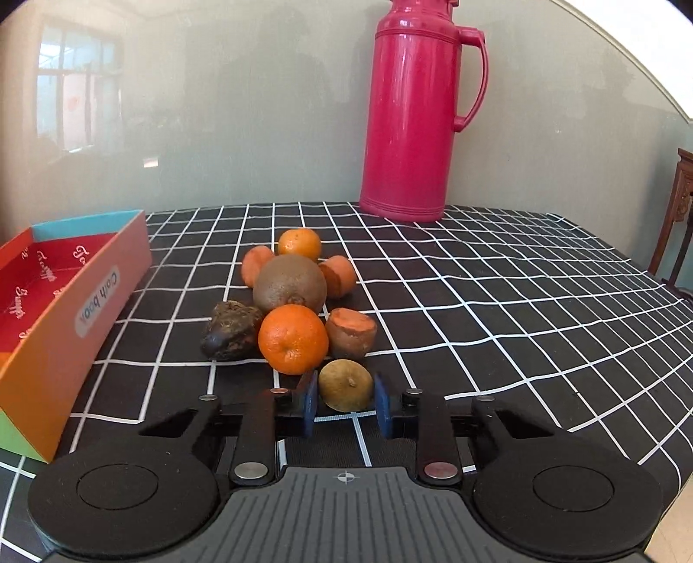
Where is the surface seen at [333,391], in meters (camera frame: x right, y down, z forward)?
(-0.006, 0.041, 0.141)

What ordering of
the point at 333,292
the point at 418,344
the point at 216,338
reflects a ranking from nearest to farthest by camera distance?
the point at 216,338 < the point at 418,344 < the point at 333,292

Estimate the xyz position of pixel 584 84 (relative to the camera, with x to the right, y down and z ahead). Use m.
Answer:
(0.563, -0.507, 0.475)

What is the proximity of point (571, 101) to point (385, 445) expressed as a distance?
2.621 feet

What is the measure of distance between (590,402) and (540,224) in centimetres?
46.8

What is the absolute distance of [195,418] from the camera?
0.081 m

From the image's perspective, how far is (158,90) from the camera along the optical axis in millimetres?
371

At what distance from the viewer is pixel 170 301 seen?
0.239 metres

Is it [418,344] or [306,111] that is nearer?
[418,344]

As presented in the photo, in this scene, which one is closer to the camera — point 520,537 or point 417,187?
point 520,537

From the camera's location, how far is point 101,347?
180 mm

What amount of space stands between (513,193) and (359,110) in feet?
1.195

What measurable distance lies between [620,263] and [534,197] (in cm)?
26.3

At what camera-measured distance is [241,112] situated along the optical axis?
0.428m

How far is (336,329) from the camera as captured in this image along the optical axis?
0.602 feet

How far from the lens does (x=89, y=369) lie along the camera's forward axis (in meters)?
0.160

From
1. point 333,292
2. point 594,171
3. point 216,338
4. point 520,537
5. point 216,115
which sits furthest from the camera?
point 594,171

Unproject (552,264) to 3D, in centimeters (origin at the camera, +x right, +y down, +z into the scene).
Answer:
(27.4, -4.6, 36.7)

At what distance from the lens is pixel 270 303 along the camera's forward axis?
19.7cm

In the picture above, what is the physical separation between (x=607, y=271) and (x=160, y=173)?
0.727m

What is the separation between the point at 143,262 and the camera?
265 mm

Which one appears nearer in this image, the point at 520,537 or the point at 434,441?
the point at 520,537

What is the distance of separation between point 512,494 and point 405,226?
1.315 ft
